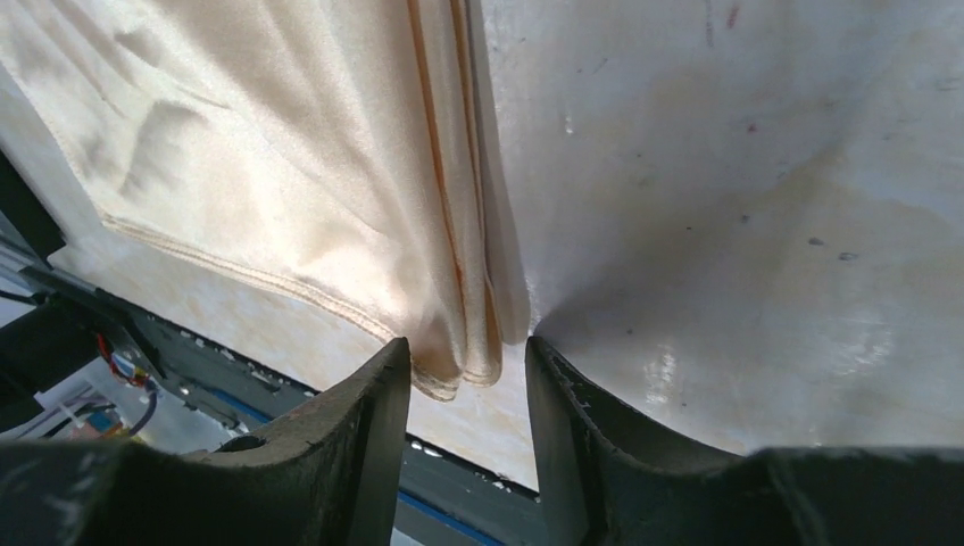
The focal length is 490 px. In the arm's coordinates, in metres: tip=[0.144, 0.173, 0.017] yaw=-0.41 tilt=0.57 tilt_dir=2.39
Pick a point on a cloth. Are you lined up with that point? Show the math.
Cloth: at (259, 122)
Spot straight below the gripper: (474, 338)
Gap right in the picture: about -0.077 m
Gap up in the picture: about 0.052 m
Picture right, in the arm's axes = (cos(yaw), sin(yaw)) = (cos(-0.41), sin(-0.41)) = (0.917, -0.399)
Picture up, in the arm's axes = (-sin(yaw), cos(yaw)) = (0.399, 0.917)
Move = gap right * picture right + gap up * picture up = -0.077 * (0.917, -0.399) + 0.052 * (0.399, 0.917) = (-0.050, 0.078) m
Target = tip + move = (0.144, 0.173) + (-0.050, 0.078) = (0.094, 0.251) m
Distance to move = sqrt((-0.050)^2 + 0.078^2) = 0.093 m
Lined up (within 0.02 m)? 0.093 >= 0.02, so no
